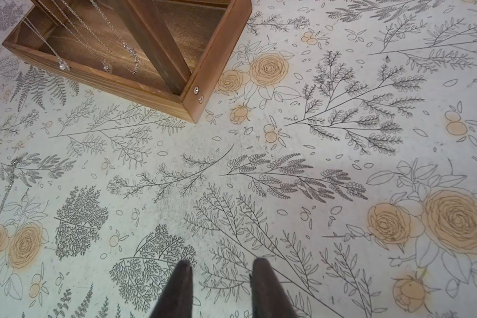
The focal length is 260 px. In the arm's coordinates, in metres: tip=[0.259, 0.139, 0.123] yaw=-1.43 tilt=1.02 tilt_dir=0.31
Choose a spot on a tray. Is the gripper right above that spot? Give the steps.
Tray: pixel (111, 85)
Where the gripper would land: (260, 284)
Gap right in the picture ≈ -0.146 m
Gap up in the picture ≈ 0.175 m
Picture right, in the arm's axes = (cos(yaw), sin(yaw)) = (cos(-1.43), sin(-1.43)) = (0.140, -0.990)
Picture up, in the arm's axes = (-sin(yaw), cos(yaw)) = (0.990, 0.140)
Move = gap right * picture right + gap up * picture up = -0.146 * (0.140, -0.990) + 0.175 * (0.990, 0.140) = (0.153, 0.169) m
New position = tip + move = (0.259, 0.139) + (0.153, 0.169) = (0.412, 0.308) m
Length of the move = sqrt(0.153^2 + 0.169^2) = 0.228 m
Lined up (within 0.02 m)? 0.228 >= 0.02, so no
